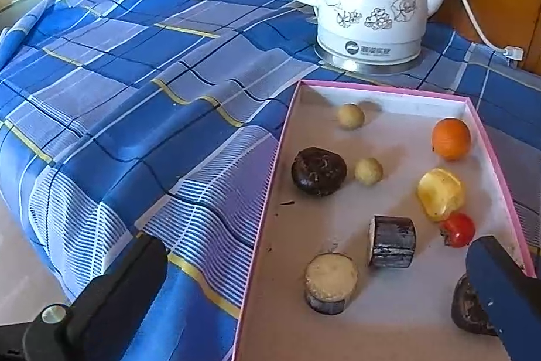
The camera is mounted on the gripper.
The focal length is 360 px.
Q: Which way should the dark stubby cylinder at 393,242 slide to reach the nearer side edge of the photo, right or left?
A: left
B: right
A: B
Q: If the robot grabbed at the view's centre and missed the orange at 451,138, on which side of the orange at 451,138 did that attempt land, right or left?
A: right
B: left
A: B
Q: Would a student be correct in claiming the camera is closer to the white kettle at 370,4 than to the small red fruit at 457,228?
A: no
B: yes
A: A
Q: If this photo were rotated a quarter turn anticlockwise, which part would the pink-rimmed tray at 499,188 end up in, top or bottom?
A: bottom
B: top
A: B
